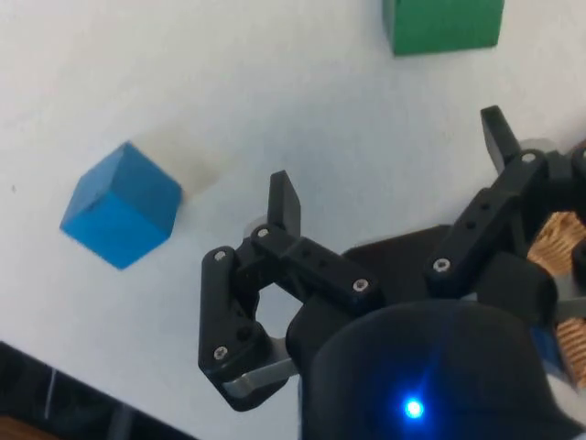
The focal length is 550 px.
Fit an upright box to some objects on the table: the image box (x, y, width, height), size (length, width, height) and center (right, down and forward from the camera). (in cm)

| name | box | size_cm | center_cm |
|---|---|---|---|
| blue cube | [60, 143, 121, 127] | [5.1, 4.9, 5.2] | [-10.9, -1.2, 36.3] |

